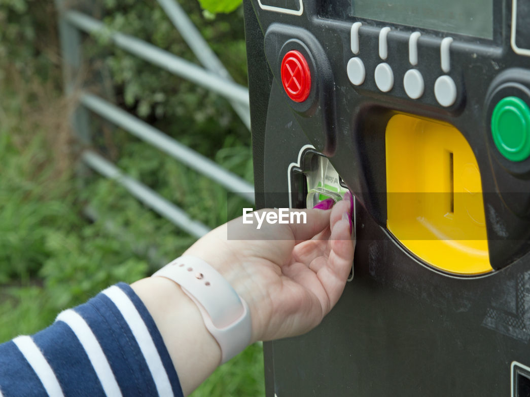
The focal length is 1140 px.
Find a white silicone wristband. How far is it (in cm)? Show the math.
Location: (213, 303)
Edges: (178, 257), (246, 346)
Size in the image = √((246 − 178)² + (346 − 257)²) = 112 px
Physical size ≈ 6.7 cm
Depth = focal length × physical size / size in the image = 1140 × 6.7 / 112 = 68.2 cm
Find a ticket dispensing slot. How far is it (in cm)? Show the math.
Location: (435, 194)
Edges: (408, 115), (462, 274)
Size in the image = √((462 − 408)² + (274 − 115)²) = 168 px
Physical size ≈ 9.7 cm
Depth = focal length × physical size / size in the image = 1140 × 9.7 / 168 = 65.8 cm
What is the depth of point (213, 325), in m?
0.683
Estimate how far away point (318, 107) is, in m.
0.660
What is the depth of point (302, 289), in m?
0.722
